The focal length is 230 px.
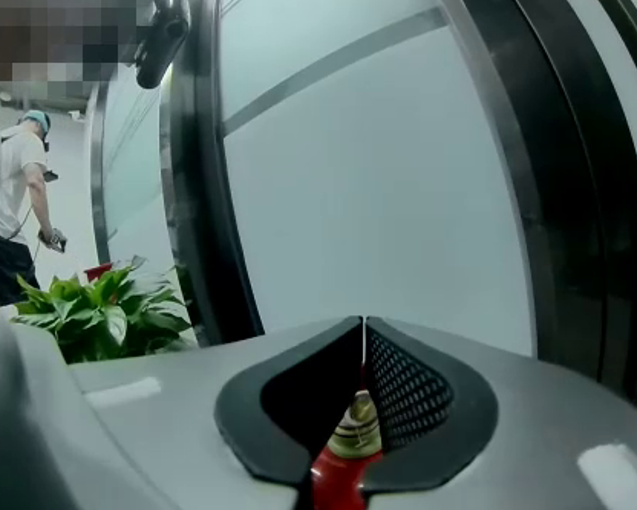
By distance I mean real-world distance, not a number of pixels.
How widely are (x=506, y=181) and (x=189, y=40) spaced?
0.975m

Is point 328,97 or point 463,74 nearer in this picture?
point 463,74

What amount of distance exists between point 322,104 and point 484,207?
13.50 inches

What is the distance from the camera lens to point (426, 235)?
13.10 inches

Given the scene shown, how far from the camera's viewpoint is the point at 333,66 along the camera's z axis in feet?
1.151

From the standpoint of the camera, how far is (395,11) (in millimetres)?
254

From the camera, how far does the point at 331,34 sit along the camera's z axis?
1.098 feet

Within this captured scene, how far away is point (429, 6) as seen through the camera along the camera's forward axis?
0.721ft

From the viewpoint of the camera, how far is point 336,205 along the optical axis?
414mm

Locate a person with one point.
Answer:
(9, 207)

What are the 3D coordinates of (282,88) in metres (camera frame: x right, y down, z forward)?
(-0.093, -0.353, 0.426)

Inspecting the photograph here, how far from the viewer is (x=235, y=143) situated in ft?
1.763

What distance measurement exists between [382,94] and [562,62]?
278mm

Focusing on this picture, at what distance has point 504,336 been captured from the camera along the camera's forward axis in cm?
29.5

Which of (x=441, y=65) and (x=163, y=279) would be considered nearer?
(x=441, y=65)

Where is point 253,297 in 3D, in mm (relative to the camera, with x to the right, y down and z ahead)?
(-168, 111, 610)

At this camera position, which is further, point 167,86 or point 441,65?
point 167,86

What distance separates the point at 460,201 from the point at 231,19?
813 millimetres
